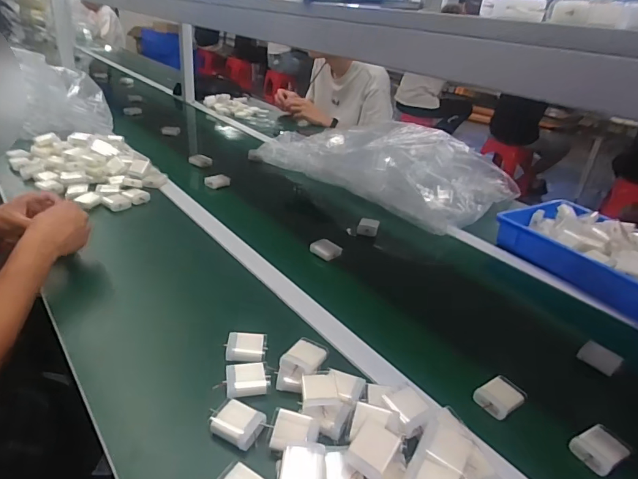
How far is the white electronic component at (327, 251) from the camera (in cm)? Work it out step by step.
Opposite edges: (313, 242), (338, 257)
Real size ≈ 5.5 cm
Size in the image = √((338 - 313)² + (257 - 242)²) = 29 px
Focal length ≈ 440 px
Depth = focal length · real size / size in the image = 440 · 5.5 / 29 = 83.4 cm
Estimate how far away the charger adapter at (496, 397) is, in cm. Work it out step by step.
Opposite edges: (483, 384), (514, 410)
Real size ≈ 5.0 cm
Size in the image = √((514 - 483)² + (410 - 384)²) = 40 px
Depth = focal length · real size / size in the image = 440 · 5.0 / 40 = 55.0 cm
